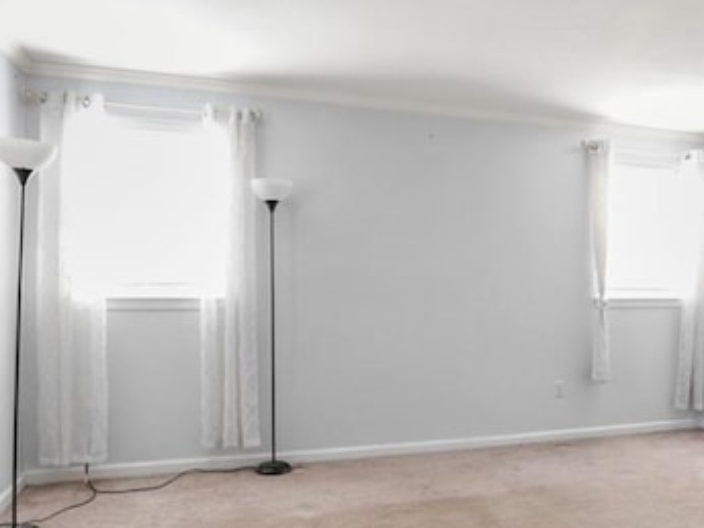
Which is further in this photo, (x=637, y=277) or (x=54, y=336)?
(x=637, y=277)

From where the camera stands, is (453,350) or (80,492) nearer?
(80,492)

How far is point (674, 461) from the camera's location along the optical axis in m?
4.24

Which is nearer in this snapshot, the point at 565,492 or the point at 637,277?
the point at 565,492

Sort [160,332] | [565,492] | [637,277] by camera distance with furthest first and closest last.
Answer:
[637,277], [160,332], [565,492]

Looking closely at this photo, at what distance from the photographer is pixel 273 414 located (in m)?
4.48

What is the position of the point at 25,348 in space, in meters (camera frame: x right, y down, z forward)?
(-1.91, 0.52, 4.28)

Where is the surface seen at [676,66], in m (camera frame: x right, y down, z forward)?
(1.90, -1.16, 3.75)

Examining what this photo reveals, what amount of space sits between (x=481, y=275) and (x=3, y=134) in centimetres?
304

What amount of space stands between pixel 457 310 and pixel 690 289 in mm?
2067

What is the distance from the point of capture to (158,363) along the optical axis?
4406 millimetres

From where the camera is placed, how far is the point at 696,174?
5.23 metres

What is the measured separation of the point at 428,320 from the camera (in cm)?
479

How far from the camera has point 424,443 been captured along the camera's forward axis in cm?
473

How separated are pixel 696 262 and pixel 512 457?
2.31m

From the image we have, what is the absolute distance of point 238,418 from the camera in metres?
4.40

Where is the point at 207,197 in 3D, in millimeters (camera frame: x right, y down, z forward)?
(-907, -415, 4556)

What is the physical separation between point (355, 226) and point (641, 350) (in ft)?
8.41

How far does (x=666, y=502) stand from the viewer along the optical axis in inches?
135

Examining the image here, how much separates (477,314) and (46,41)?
3115 mm

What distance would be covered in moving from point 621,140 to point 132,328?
3910 mm

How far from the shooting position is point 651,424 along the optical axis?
5.11 metres

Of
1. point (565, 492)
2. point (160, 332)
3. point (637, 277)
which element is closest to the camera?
point (565, 492)
